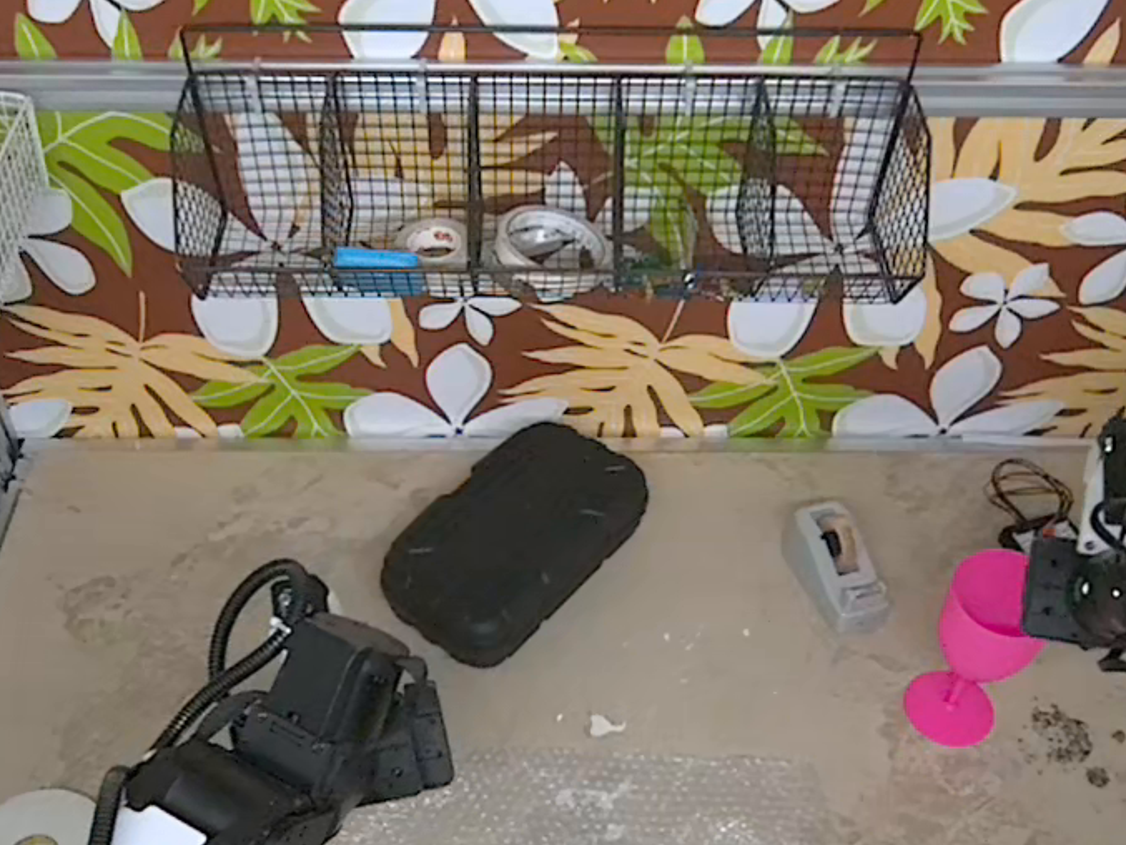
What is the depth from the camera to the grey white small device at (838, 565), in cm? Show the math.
Edge pixels: (805, 502), (872, 628)
Actual size ≈ 12.8 cm
Size in pixels = √((872 − 805)² + (628 − 502)²) = 143 px
Focal length ≈ 1220 px
Distance = focal length × actual size ÷ size in pixels = 1220 × 12.8 ÷ 143 = 109.2 cm
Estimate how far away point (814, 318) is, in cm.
115.8
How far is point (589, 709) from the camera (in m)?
1.04
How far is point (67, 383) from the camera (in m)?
1.23
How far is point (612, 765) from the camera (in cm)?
99.9
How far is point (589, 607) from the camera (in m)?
1.11
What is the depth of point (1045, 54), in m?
0.95
